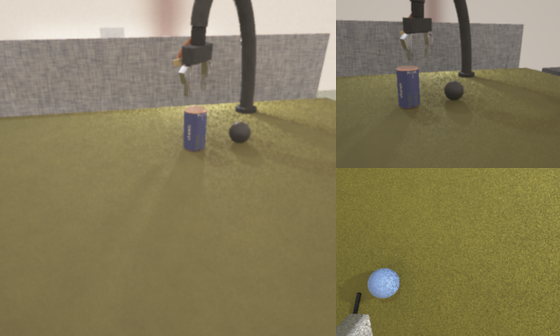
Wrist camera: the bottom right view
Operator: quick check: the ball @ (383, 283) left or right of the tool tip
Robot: I'd say left.
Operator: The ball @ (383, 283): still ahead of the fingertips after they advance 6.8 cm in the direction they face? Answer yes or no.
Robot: yes
